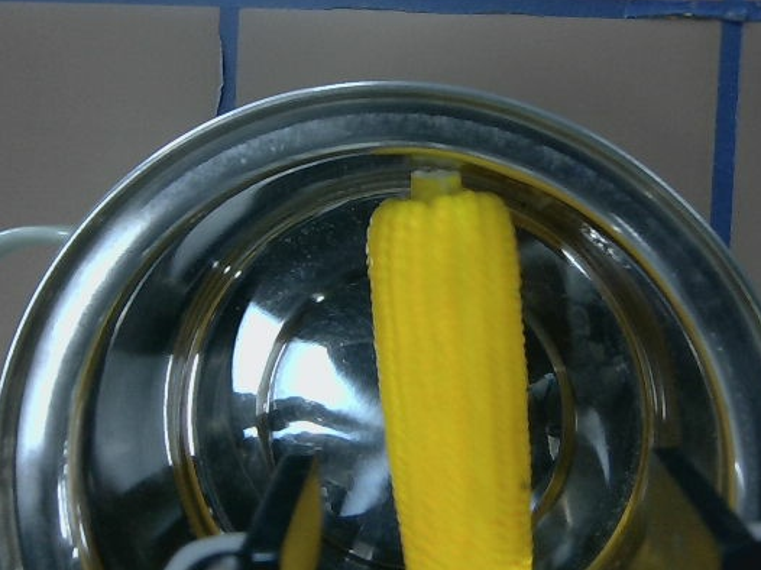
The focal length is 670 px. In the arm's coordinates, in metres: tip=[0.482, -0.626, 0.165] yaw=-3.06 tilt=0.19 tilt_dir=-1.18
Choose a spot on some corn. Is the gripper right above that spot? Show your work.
Corn: at (452, 379)
Where the gripper would land: (480, 418)
Offset right in the image ≈ -0.009 m
Offset up in the image ≈ 0.014 m
Image right, in the arm's axes = (cos(yaw), sin(yaw)) = (cos(-3.06), sin(-3.06)) = (-0.997, -0.082)
Image up, in the arm's axes = (-sin(yaw), cos(yaw)) = (0.082, -0.997)
Move = offset right * image right + offset up * image up = -0.009 * (-0.997, -0.082) + 0.014 * (0.082, -0.997) = (0.010, -0.013) m
New position = tip + move = (0.482, -0.626) + (0.010, -0.013) = (0.492, -0.639) m
Distance to move = sqrt(0.010^2 + (-0.013)^2) = 0.016 m
Lined up (within 0.02 m)? 0.016 < 0.02, so yes
